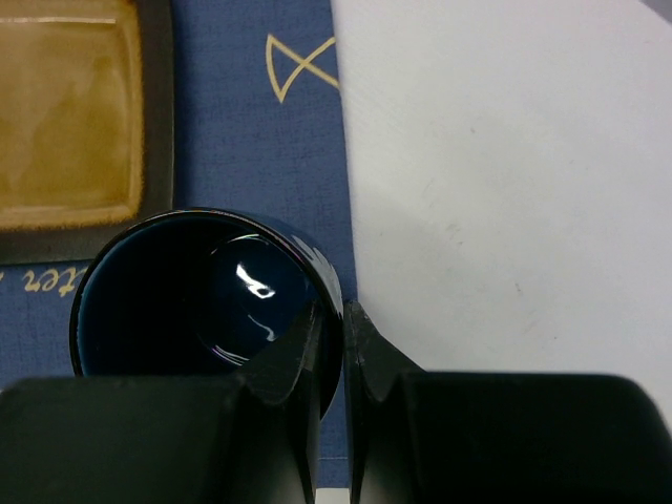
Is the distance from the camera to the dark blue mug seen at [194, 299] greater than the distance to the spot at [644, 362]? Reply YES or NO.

NO

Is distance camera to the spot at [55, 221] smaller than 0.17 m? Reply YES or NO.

NO

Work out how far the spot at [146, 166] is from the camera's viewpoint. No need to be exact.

Estimated at 0.27 m.

